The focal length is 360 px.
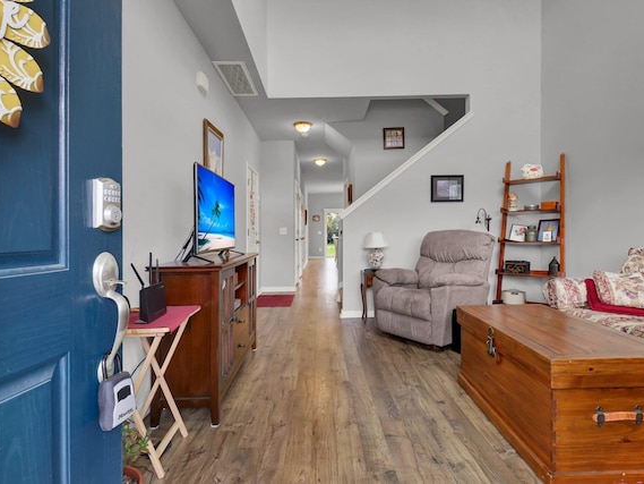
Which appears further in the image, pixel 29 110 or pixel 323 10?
pixel 323 10

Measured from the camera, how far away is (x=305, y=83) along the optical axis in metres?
4.28

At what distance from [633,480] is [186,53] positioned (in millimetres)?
3592

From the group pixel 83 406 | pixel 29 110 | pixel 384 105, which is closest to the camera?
pixel 29 110

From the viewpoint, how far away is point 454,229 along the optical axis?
4.33 metres

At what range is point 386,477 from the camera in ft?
5.13

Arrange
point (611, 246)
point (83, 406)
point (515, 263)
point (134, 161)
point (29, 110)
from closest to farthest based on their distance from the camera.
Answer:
point (29, 110) < point (83, 406) < point (134, 161) < point (611, 246) < point (515, 263)

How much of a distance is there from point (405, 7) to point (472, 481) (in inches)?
184

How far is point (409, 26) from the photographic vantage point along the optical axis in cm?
431

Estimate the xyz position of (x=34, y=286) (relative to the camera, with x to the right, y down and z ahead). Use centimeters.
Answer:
(-41, 6, 51)

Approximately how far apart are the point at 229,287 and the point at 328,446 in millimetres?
1074

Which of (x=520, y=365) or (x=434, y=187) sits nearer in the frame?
(x=520, y=365)

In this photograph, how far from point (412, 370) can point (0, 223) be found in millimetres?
2757

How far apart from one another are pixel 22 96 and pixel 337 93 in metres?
4.15

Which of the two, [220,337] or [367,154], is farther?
[367,154]

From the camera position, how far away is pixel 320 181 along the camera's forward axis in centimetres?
1190

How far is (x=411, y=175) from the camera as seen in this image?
439 centimetres

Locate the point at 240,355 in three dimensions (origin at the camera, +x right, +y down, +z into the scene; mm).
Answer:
(-589, 816, 2608)

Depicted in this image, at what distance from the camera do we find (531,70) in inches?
169

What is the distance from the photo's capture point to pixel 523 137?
4.31 m

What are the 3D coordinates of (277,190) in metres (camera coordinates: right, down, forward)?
(-0.80, -0.92, 6.50)

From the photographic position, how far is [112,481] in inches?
27.9

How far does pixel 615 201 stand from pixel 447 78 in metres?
2.22
